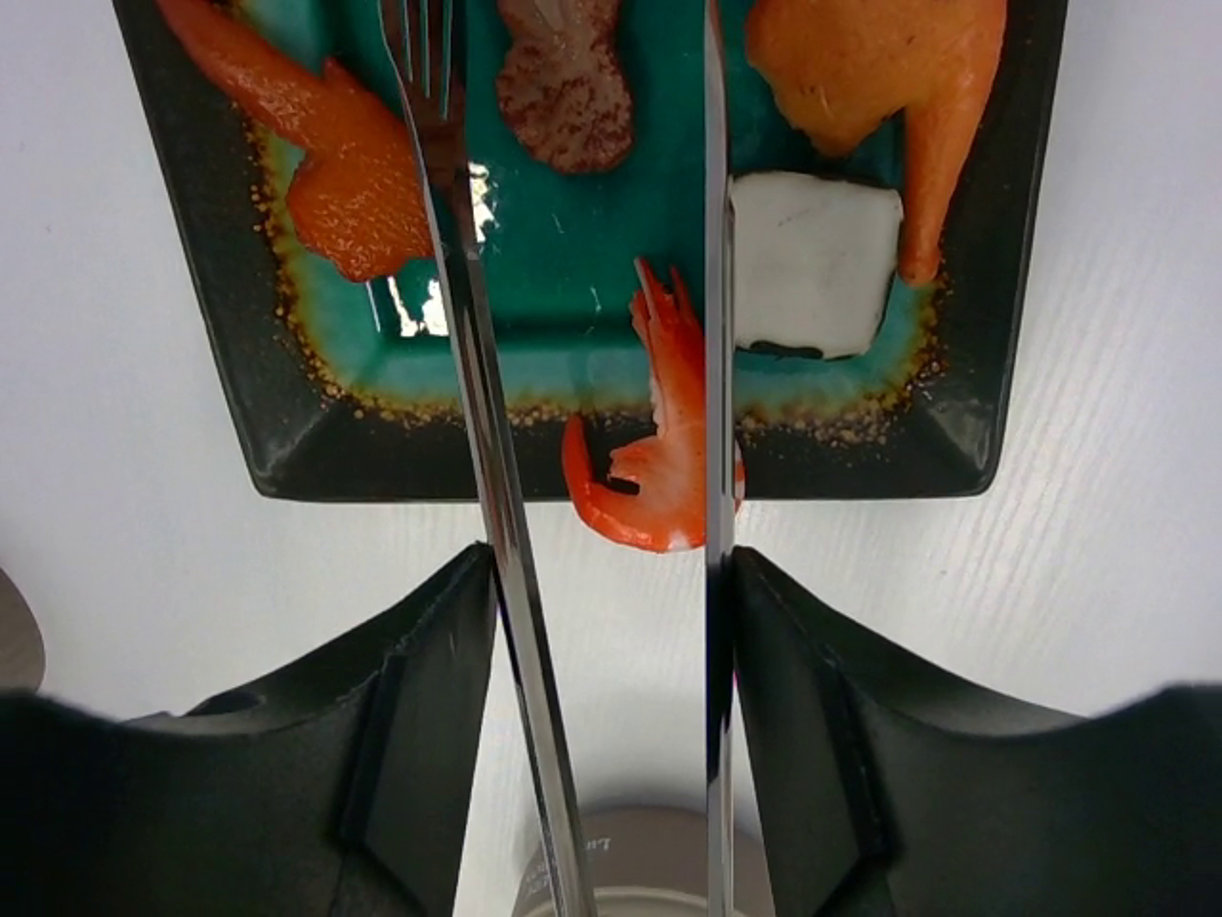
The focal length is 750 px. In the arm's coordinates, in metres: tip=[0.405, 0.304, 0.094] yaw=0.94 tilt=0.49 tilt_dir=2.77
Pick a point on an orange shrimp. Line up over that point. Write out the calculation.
Orange shrimp: pixel (659, 516)
Where the gripper would land: (638, 465)
Gap right in the image ≈ 0.006 m
Gap up in the image ≈ -0.012 m
Image right, in the arm's axes = (cos(yaw), sin(yaw)) = (cos(0.94), sin(0.94)) = (0.590, 0.808)
Image up, in the arm's axes = (-sin(yaw), cos(yaw)) = (-0.808, 0.590)
Move = gap right × image right + gap up × image up = 0.006 × (0.590, 0.808) + (-0.012) × (-0.808, 0.590) = (0.013, -0.002) m
New position = tip + move = (0.405, 0.304) + (0.013, -0.002) = (0.418, 0.302) m
Distance to move = √(0.013² + (-0.002)²) = 0.013 m
Already lined up (within 0.02 m)? 0.013 < 0.02, so yes
